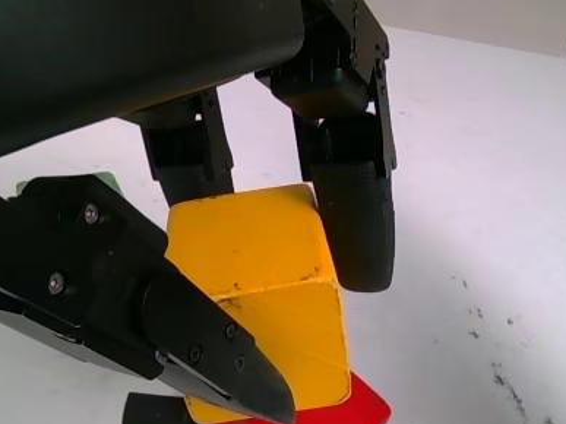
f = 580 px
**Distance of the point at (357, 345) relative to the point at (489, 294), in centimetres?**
10.6 centimetres.

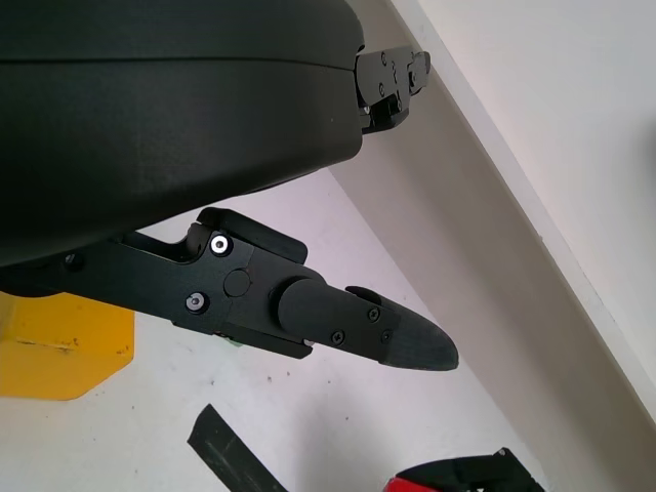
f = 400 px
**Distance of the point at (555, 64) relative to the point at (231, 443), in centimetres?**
47.0 centimetres.

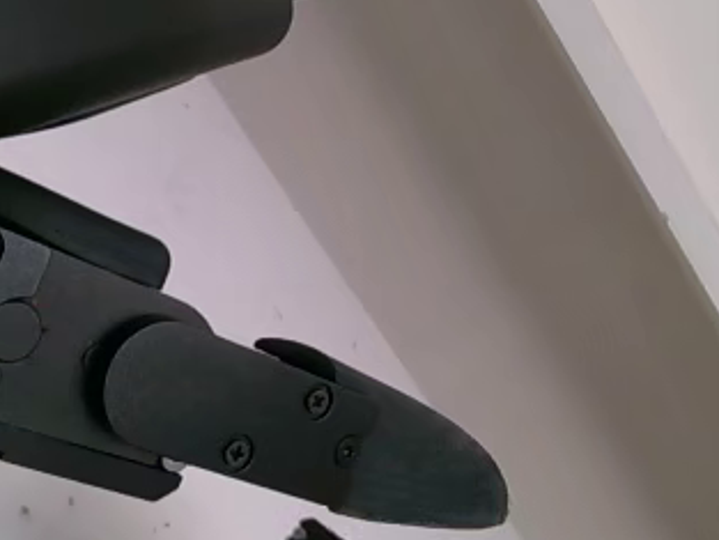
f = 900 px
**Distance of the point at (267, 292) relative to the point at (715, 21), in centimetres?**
28.2 centimetres.

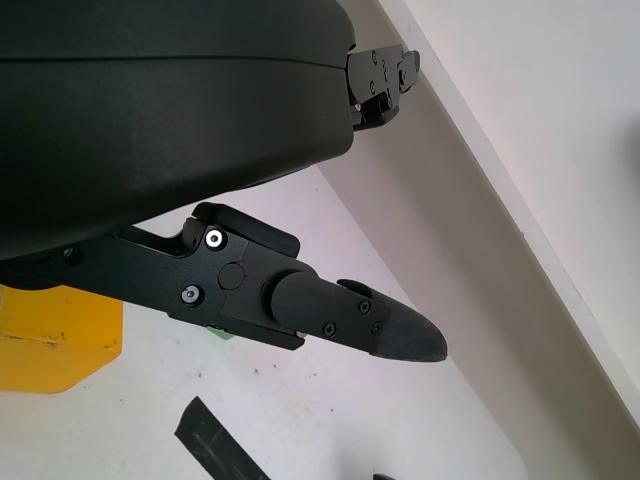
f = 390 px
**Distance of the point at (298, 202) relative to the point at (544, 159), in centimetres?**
30.0 centimetres.

